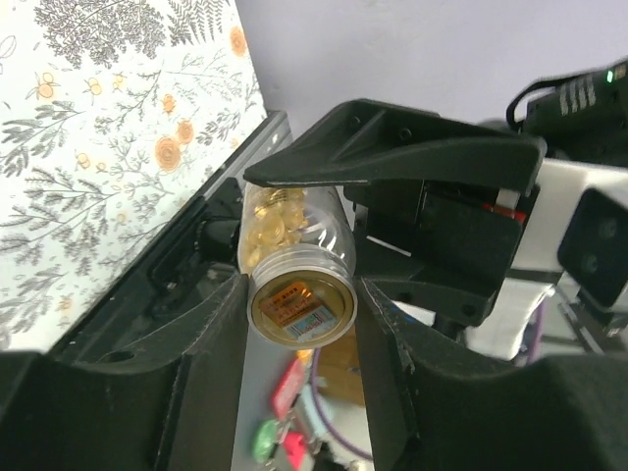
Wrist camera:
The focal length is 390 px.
In camera coordinates, the spot at pixel (78, 38) has a depth of 331 mm.
The direct distance between the spot at pixel (251, 66) and the spot at pixel (194, 257) works out to 304 mm.
The distance from the camera to the spot at pixel (251, 66) is 578 mm.
